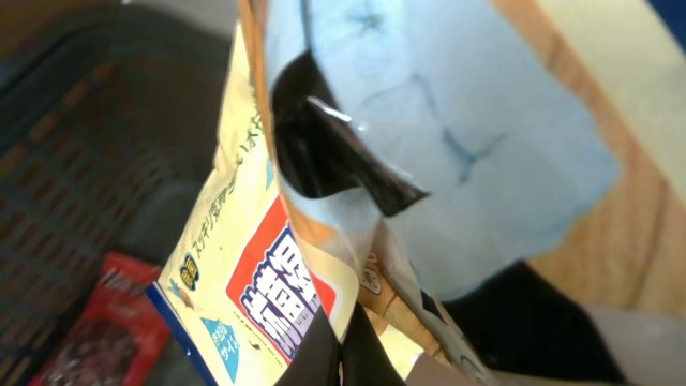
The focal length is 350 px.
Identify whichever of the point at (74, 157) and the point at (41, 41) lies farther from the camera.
the point at (74, 157)
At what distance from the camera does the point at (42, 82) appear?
approximately 12.2 inches
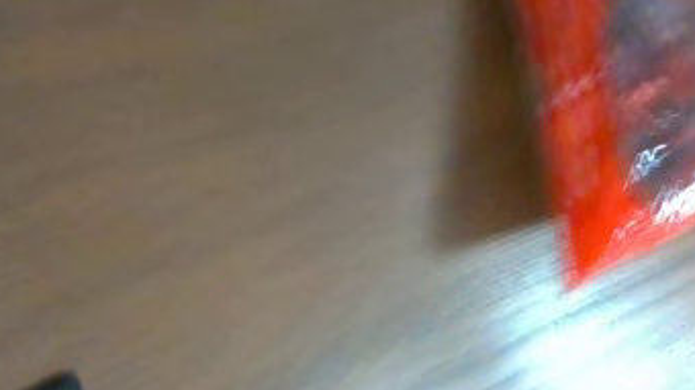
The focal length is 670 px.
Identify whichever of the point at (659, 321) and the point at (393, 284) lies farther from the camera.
the point at (659, 321)
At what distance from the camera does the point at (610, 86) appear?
approximately 7.9 inches
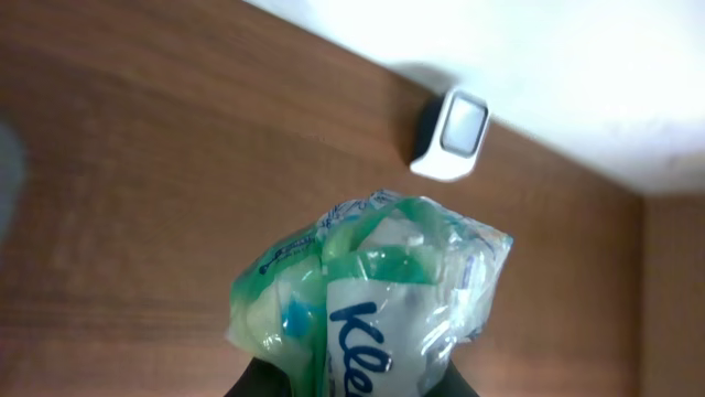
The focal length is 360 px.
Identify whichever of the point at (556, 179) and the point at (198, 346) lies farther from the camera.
the point at (556, 179)
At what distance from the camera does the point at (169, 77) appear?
approximately 16.2 inches
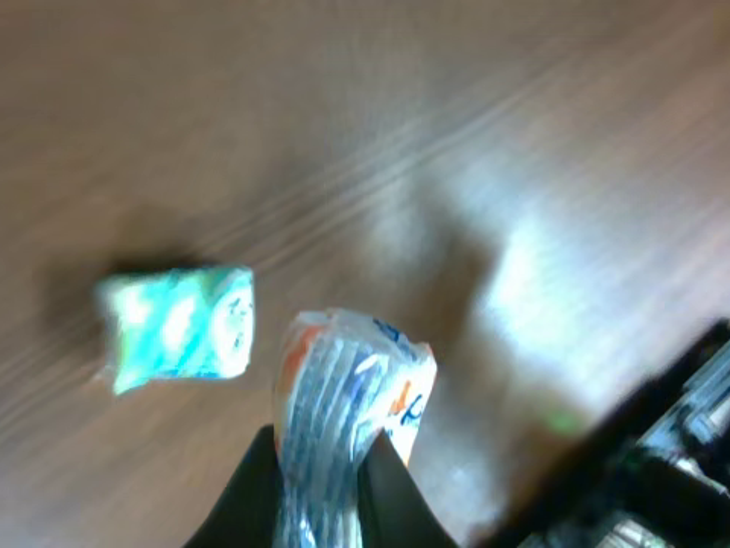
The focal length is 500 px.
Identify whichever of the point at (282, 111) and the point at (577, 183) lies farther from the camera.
the point at (577, 183)
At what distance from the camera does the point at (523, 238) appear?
approximately 15.1 inches
